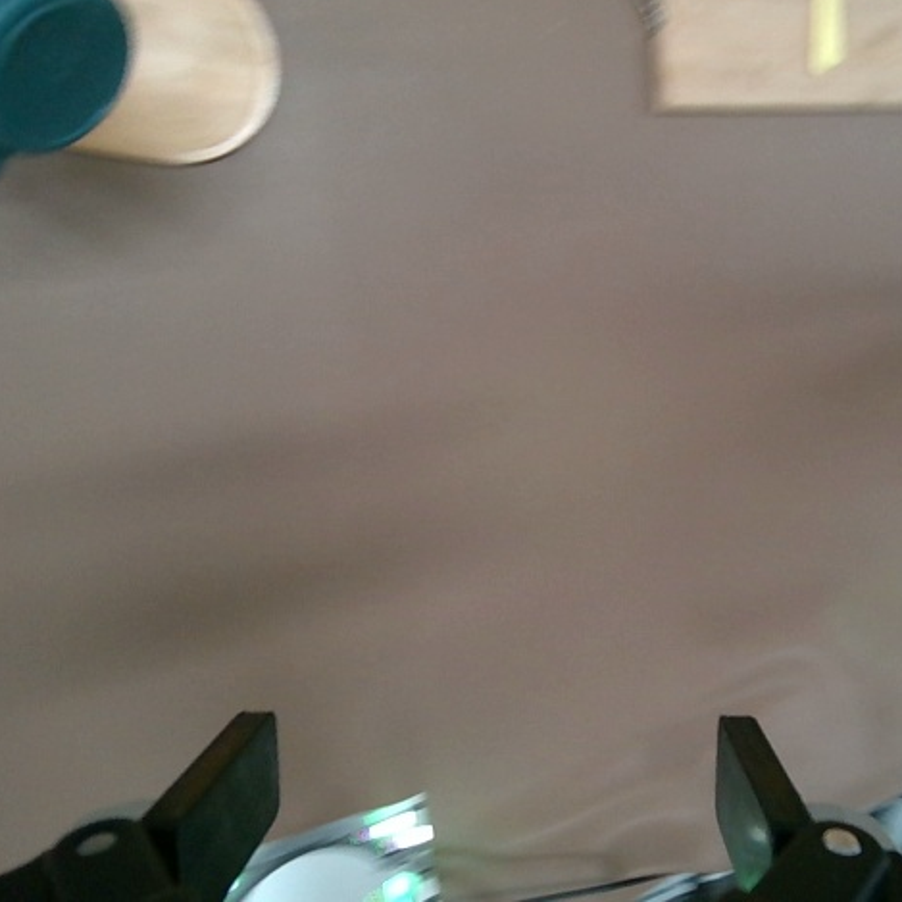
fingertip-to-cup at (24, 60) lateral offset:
0.250 m to the left.
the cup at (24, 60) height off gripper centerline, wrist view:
0.236 m up.
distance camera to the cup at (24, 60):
0.367 m.
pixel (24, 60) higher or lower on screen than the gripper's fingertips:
Higher.
